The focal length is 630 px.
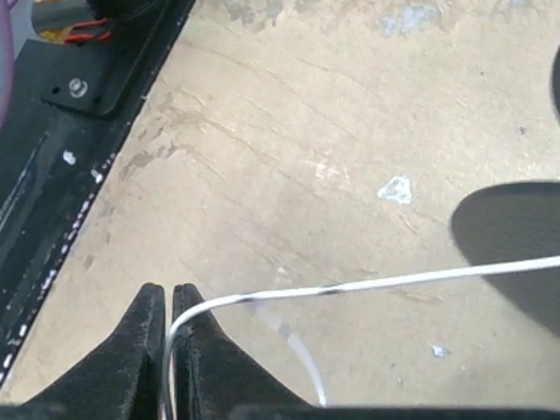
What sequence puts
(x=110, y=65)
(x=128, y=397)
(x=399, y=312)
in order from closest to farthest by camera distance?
(x=128, y=397) → (x=399, y=312) → (x=110, y=65)

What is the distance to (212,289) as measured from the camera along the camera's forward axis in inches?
13.73

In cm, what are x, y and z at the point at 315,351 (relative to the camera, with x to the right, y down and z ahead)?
(1.7, 7.1, 31.9)

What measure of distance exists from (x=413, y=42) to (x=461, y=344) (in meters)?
0.17

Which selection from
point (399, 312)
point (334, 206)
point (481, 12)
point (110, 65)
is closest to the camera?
point (399, 312)

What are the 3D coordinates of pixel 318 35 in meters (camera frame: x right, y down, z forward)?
(0.022, -0.107, 0.397)

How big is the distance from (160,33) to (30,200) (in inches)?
5.78

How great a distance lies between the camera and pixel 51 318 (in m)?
0.37

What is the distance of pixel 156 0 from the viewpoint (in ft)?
1.40

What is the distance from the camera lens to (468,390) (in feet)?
0.97

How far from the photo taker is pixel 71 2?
450 mm

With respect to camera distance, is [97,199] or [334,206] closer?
[334,206]

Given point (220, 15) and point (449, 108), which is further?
point (220, 15)

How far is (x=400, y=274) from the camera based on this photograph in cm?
32.4

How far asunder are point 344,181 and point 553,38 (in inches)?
5.03

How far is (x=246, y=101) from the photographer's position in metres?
0.39

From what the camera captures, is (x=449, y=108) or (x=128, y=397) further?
(x=449, y=108)

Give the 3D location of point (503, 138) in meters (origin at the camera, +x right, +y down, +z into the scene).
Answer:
(0.110, -0.035, 0.337)

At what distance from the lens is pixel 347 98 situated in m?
0.37

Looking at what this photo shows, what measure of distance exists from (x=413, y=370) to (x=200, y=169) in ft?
0.56

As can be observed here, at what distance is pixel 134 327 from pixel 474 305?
0.23 metres

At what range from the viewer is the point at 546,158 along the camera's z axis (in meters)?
0.33

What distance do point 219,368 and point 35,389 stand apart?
0.31 metres
